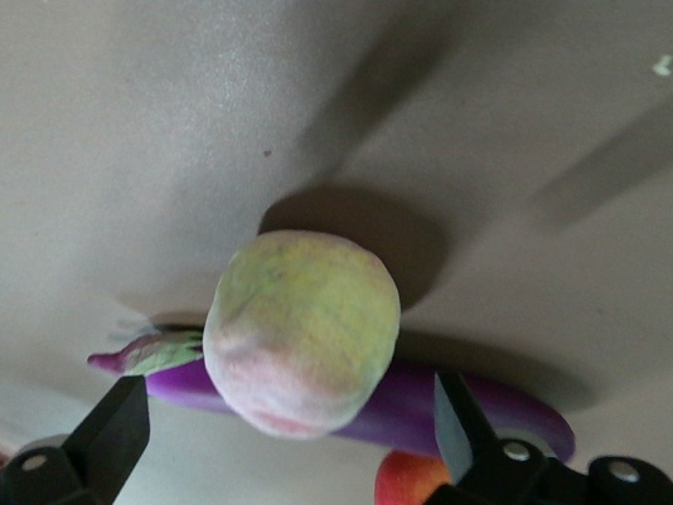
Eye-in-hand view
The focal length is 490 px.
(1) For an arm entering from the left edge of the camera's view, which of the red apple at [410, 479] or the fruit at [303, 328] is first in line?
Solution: The fruit.
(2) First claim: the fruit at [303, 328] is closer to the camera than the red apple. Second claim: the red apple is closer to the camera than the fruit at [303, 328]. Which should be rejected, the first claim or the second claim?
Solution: The second claim.
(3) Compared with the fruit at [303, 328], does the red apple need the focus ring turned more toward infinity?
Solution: Yes.
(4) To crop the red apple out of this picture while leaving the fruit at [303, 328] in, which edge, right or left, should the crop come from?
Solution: Right.
